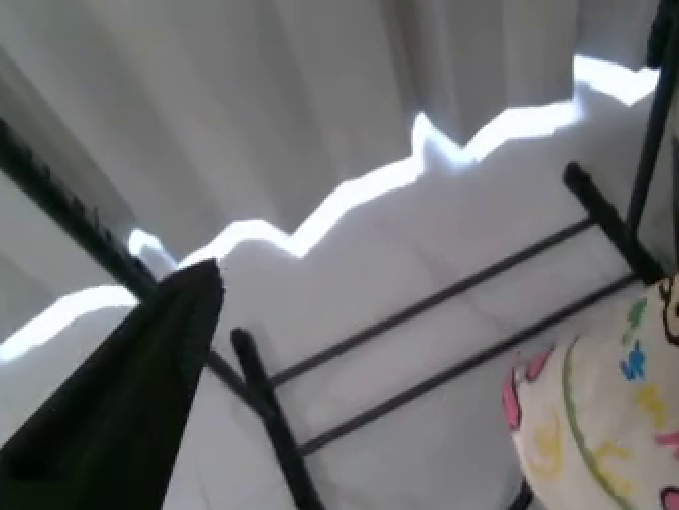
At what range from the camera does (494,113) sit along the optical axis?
4.162ft

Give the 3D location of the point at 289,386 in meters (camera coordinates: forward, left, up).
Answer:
(1.129, 0.083, -0.228)

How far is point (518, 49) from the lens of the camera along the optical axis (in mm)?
1169

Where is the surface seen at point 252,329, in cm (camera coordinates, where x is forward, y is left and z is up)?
(118.8, 15.1, -13.7)

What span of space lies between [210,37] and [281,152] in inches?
9.33

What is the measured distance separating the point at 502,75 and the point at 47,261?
0.861 meters

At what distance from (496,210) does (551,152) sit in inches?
6.79

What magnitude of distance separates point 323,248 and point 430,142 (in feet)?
0.956

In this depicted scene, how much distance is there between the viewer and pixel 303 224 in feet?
4.106

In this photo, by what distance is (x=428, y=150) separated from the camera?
4.153 ft

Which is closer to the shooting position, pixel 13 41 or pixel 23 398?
pixel 13 41

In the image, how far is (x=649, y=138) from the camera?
0.914 m

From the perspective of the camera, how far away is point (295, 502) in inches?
38.99

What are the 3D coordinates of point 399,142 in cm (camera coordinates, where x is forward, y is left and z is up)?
(122.0, -11.6, 20.7)

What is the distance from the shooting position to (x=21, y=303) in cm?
117.8

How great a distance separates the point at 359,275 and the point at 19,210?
21.81 inches

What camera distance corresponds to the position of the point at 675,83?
0.826 metres

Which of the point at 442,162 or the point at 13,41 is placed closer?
the point at 13,41

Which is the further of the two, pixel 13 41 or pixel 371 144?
pixel 371 144

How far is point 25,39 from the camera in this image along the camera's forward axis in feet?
2.912

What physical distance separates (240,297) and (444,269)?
377 mm
